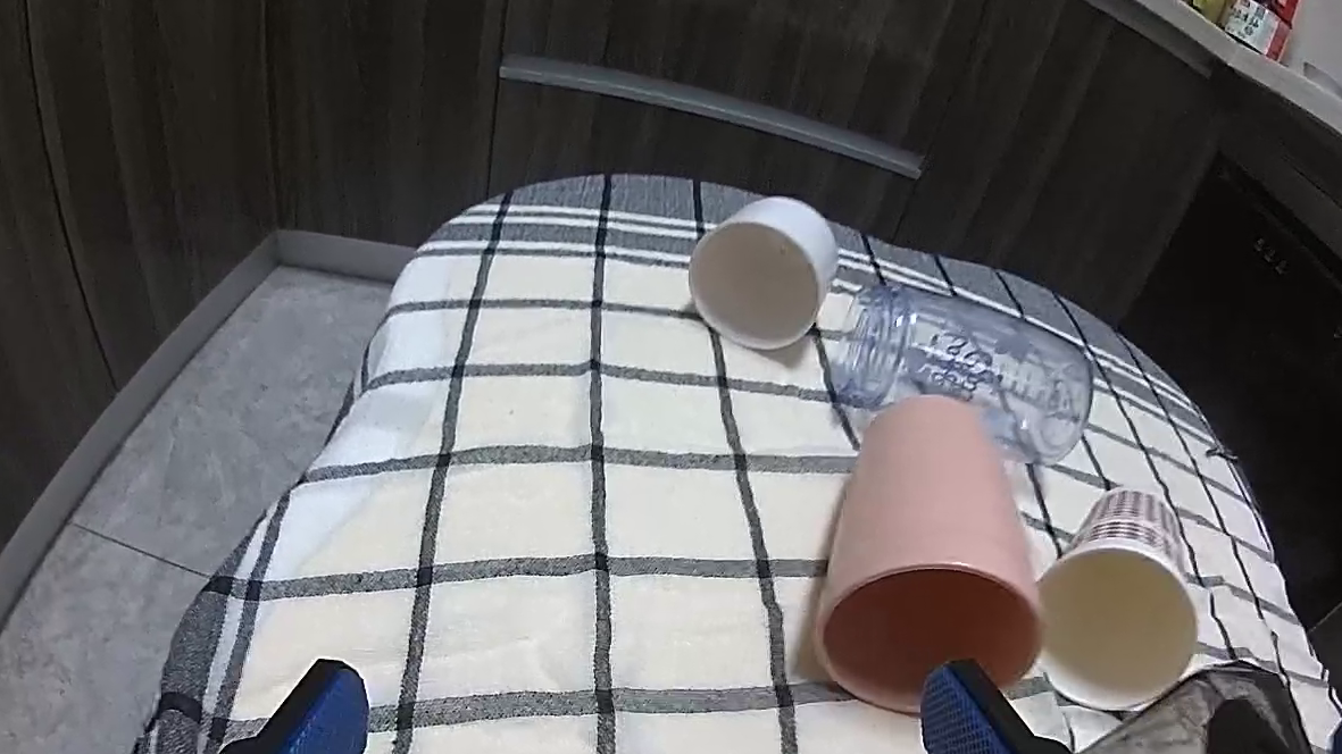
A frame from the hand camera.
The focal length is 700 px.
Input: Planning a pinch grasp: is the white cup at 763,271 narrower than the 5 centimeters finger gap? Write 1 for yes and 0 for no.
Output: 0
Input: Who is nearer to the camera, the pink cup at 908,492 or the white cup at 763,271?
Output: the pink cup
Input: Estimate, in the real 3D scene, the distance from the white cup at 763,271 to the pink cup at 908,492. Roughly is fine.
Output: about 6 inches
